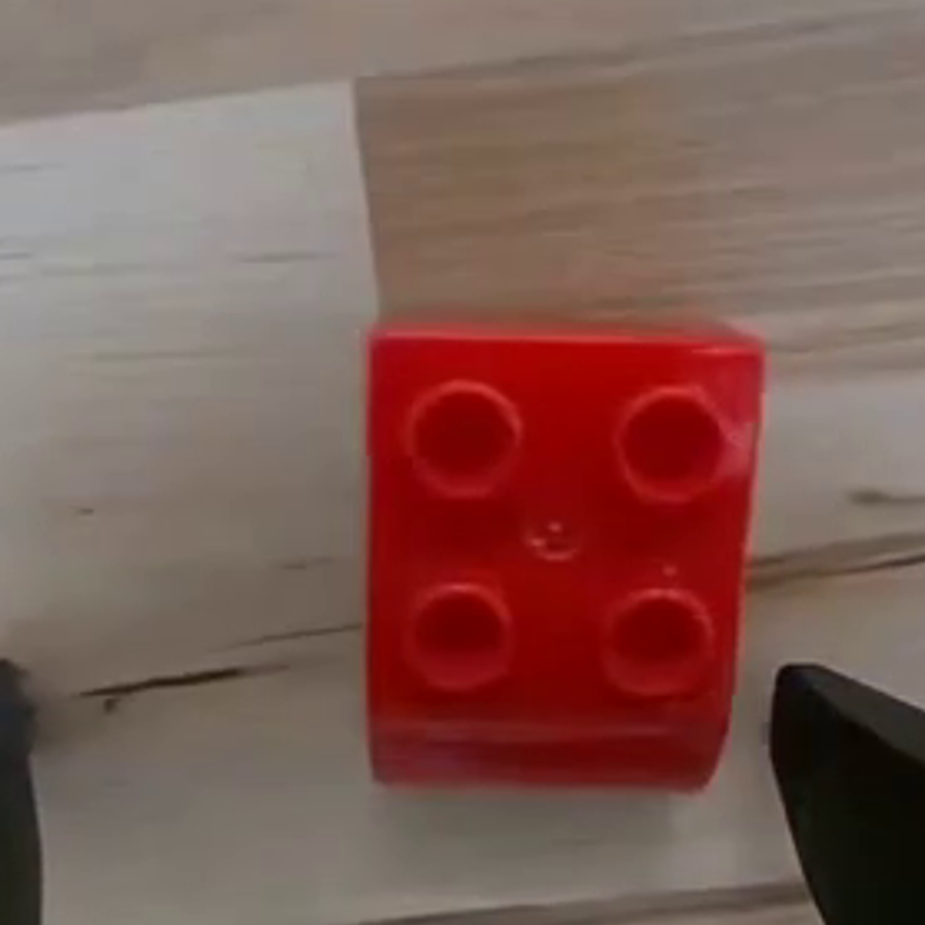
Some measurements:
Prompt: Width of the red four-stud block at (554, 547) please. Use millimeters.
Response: 32

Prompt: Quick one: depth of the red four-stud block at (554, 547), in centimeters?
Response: 9.1

